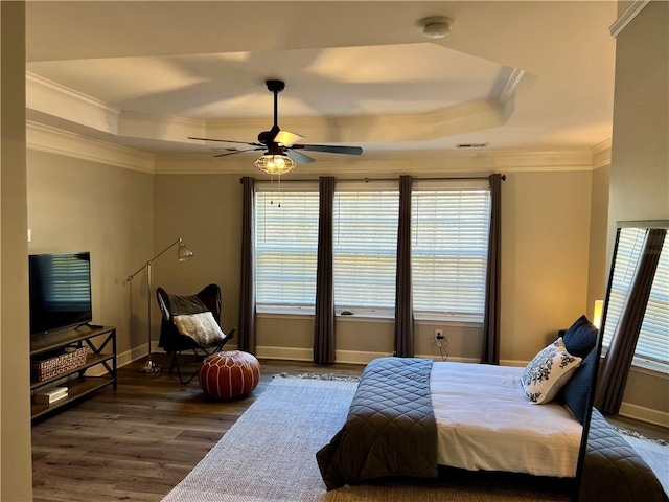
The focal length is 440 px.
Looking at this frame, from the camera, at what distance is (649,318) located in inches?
62.5

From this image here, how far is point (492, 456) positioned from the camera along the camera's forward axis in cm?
257

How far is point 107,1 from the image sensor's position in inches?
69.9

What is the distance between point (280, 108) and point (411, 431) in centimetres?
300

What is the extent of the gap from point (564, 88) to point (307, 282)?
142 inches

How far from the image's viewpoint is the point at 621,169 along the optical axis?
1688 mm

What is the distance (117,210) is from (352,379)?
334 centimetres

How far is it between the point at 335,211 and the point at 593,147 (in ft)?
9.63

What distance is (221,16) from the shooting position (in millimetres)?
1864

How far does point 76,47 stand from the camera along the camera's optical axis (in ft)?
7.35

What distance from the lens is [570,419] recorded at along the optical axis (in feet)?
8.74

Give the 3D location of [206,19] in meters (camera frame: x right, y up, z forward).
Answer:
(-0.56, 1.01, 1.90)

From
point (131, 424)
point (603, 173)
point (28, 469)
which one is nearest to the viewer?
point (28, 469)

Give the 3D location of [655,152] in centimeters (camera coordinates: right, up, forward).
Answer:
(107, 33, 146)

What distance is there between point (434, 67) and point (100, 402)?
4.08 metres

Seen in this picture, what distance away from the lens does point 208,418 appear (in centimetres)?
374

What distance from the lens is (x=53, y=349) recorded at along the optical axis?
3832mm

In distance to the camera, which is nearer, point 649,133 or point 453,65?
point 649,133

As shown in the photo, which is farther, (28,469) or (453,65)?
(453,65)

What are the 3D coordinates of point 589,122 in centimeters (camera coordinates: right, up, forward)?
(212, 107, 364)

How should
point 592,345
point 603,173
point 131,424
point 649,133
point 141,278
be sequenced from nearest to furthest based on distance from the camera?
point 649,133 → point 592,345 → point 131,424 → point 603,173 → point 141,278

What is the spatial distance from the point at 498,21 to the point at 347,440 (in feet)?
7.83

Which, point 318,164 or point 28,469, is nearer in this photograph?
point 28,469
